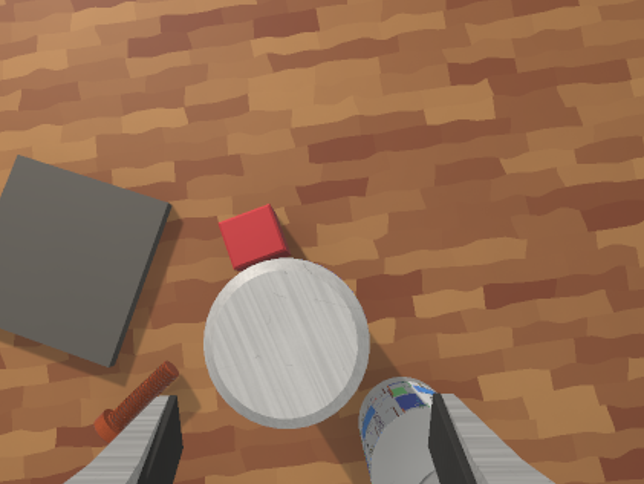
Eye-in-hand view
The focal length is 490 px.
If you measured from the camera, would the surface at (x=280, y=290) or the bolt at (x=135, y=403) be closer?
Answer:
The surface at (x=280, y=290) is nearer the lens.
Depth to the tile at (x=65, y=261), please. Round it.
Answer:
The tile at (x=65, y=261) sits about 28 cm away.
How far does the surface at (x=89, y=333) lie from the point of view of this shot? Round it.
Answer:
About 28 cm.
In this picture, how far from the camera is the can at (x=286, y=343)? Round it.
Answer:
Looks like 15 cm.
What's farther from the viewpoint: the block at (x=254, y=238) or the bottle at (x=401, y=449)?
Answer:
It's the block.
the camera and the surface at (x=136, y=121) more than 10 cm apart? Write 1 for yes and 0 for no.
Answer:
1
